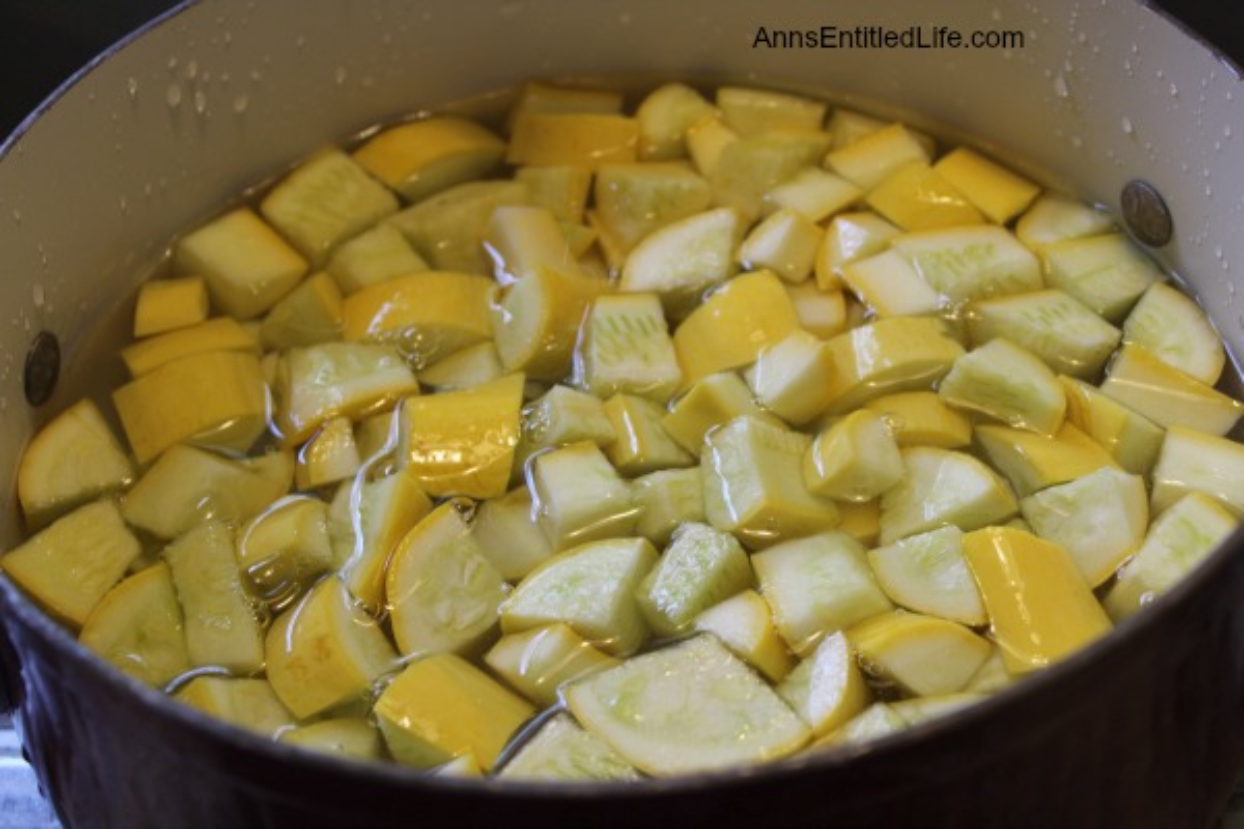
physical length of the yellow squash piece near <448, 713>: 2.6cm
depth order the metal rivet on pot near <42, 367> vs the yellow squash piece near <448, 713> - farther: the metal rivet on pot
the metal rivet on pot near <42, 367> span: 1.4cm
